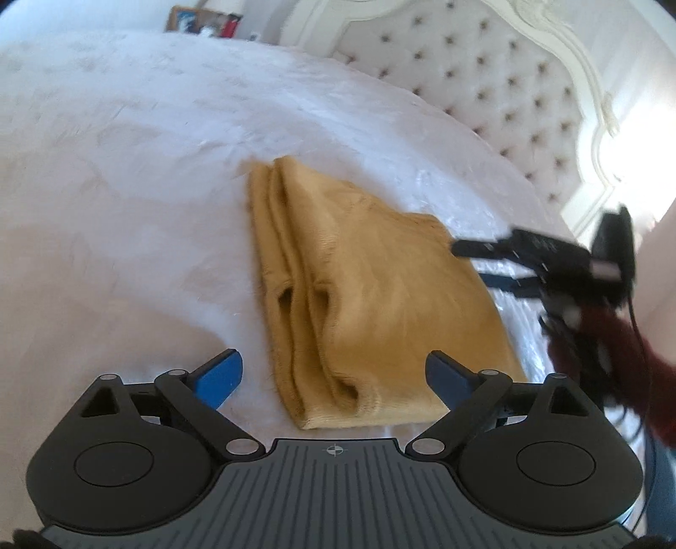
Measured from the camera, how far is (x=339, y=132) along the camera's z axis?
0.49 m

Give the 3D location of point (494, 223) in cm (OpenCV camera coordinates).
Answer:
(35.0, -14.0, 61.9)

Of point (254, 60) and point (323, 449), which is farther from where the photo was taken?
point (254, 60)

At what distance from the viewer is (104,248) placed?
0.14 m

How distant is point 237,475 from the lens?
52 millimetres

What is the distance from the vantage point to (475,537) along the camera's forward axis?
0.115ft

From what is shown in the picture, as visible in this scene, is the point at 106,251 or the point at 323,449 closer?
the point at 323,449

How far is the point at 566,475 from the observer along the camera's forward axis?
0.04 metres

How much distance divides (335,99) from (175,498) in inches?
33.31

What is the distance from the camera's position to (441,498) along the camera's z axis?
1.80 inches

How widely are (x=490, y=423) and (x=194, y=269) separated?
0.520 feet

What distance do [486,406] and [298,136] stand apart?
15.30 inches

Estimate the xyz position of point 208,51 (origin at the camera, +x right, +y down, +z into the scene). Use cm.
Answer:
(-27.8, -51.5, 50.0)

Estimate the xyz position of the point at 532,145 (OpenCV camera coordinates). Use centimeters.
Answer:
(85.9, -61.7, 106.7)

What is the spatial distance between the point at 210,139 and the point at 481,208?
23.64 inches

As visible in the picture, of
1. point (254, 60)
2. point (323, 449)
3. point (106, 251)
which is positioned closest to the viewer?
point (323, 449)

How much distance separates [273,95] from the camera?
18.59 inches

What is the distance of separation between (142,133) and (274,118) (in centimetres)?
21.4

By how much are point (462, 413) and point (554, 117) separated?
149.8 centimetres

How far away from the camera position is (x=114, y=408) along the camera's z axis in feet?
0.24

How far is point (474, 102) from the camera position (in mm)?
1055

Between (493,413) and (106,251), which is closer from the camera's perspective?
(493,413)

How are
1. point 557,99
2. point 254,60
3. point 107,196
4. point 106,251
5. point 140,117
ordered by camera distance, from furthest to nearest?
point 557,99 > point 254,60 > point 140,117 > point 107,196 > point 106,251
